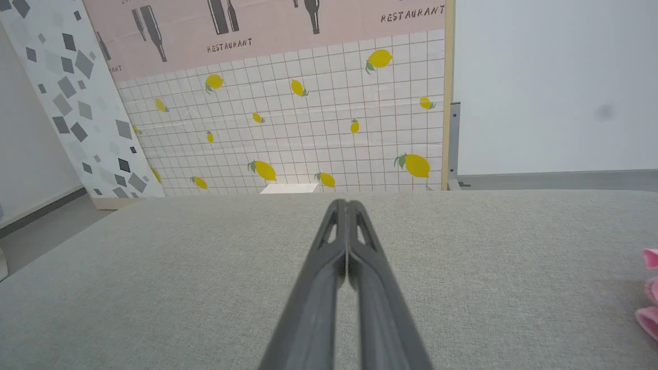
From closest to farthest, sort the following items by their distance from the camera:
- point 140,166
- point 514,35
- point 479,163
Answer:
1. point 514,35
2. point 479,163
3. point 140,166

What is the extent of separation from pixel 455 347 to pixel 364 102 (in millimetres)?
777

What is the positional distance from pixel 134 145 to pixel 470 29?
140.1 centimetres

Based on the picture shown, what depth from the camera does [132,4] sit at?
93.3 centimetres

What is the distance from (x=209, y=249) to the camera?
38.5 centimetres

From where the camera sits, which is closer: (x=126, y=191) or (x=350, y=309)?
(x=350, y=309)

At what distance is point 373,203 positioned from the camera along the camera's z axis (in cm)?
43.7

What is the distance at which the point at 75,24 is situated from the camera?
1027mm

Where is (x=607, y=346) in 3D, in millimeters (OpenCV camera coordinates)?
(206, 120, 190)

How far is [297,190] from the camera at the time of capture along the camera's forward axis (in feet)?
3.469

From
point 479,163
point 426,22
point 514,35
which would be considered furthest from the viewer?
point 479,163

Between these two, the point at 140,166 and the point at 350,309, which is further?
the point at 140,166

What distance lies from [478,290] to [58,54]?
165.5 cm

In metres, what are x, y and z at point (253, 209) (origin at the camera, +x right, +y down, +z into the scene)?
(-0.130, 0.043, 0.483)

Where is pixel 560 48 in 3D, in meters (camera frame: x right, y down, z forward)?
(0.720, -0.423, 0.811)

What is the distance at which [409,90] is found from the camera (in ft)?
2.717

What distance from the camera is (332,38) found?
82.7 cm

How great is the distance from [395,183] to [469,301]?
2.456 ft

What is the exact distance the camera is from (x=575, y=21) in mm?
770

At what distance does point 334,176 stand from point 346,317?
2.625 feet

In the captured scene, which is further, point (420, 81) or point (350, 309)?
point (420, 81)

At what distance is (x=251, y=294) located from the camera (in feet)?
0.974

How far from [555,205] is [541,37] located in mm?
748
